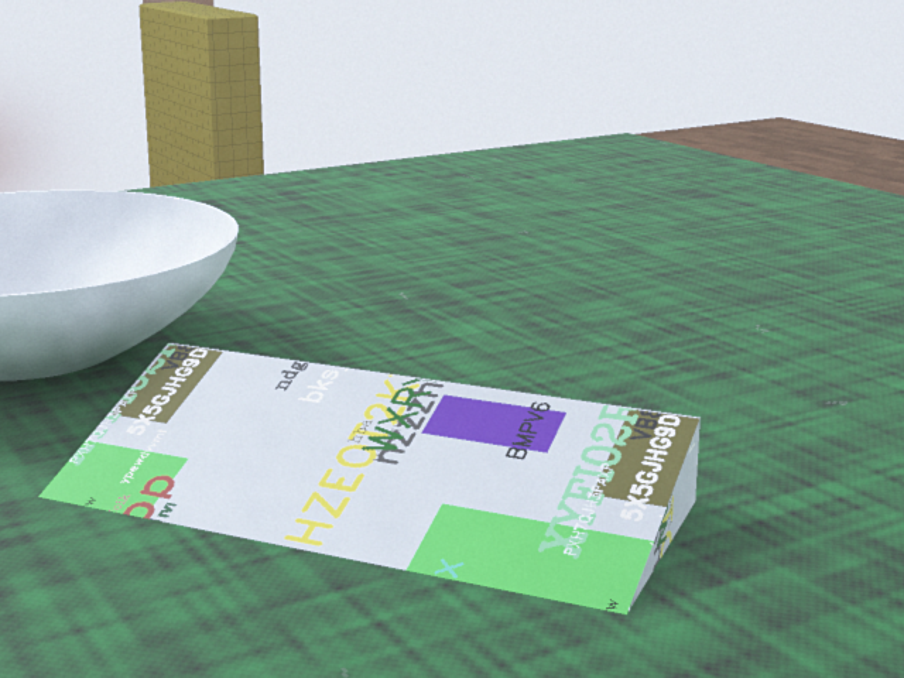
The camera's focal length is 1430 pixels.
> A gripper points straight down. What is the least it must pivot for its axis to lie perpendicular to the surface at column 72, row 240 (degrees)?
46°
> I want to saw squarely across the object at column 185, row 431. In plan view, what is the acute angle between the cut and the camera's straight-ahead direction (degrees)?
22°
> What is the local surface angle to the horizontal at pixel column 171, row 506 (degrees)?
20°
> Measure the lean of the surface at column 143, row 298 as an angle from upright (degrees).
26°
